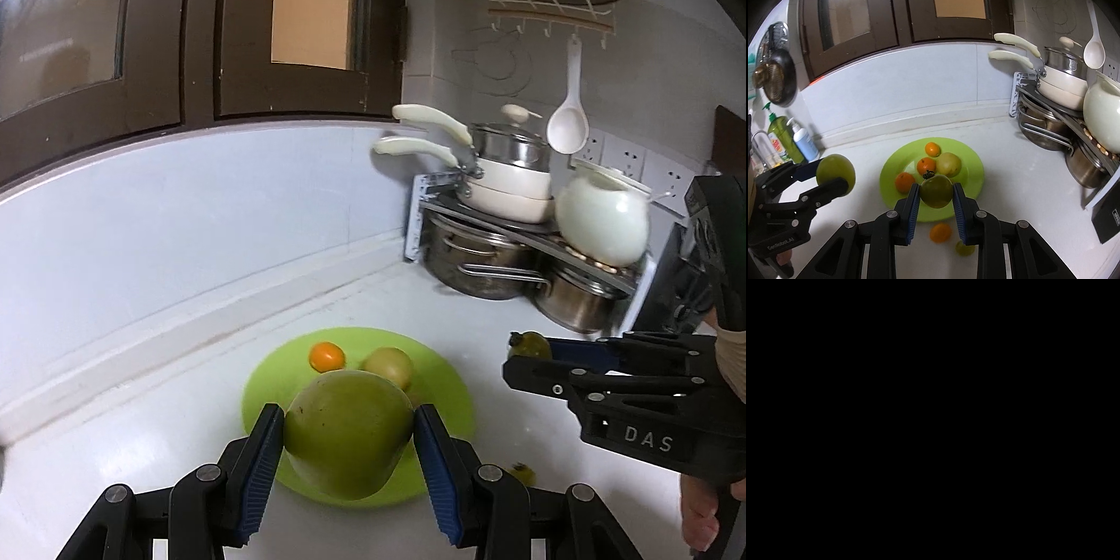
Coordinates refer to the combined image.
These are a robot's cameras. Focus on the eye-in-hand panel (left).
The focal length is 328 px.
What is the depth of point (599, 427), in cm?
8.8
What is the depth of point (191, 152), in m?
0.28
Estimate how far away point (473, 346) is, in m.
0.41
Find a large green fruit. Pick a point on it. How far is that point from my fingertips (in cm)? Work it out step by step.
Where the fingertips would meet: pixel (348, 413), depth: about 13.1 cm
Large green fruit: pixel (347, 440), depth: about 9.7 cm
Ahead = object depth - fingertip depth = 9.7 - 13.1 = -3.4 cm
Right of the fingertips: about 0.0 cm
Down from the fingertips: about 0.0 cm
Total distance = sqrt(ahead^2 + right^2 + down^2) = sqrt((-3.4)^2 + 0.0^2 + 0.0^2) = 3.4 cm
